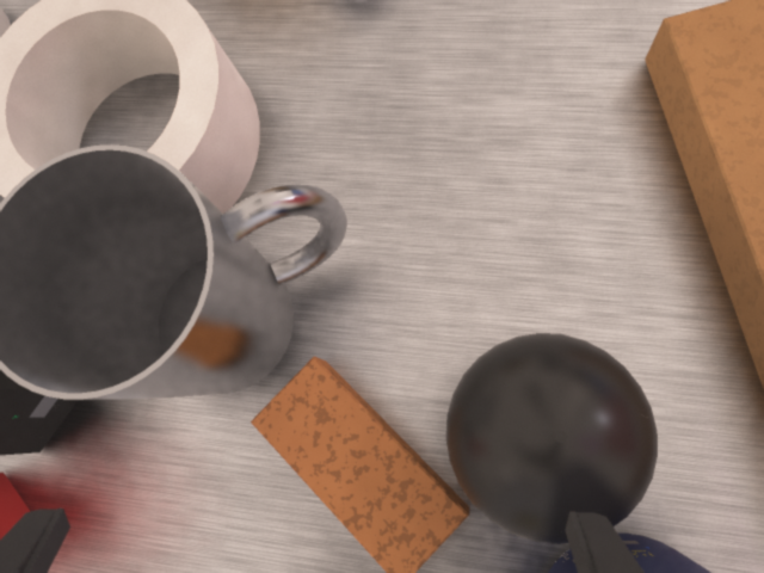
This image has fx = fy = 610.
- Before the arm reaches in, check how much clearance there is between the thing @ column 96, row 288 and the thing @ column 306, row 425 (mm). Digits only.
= 13
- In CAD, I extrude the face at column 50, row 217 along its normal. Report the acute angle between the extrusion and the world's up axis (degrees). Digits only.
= 87
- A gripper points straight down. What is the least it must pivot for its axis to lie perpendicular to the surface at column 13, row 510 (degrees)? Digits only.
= 90
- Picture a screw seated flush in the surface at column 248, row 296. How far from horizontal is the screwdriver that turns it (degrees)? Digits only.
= 3
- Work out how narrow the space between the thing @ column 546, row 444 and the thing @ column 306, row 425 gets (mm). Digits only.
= 7
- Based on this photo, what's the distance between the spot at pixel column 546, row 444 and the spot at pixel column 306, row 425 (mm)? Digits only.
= 95
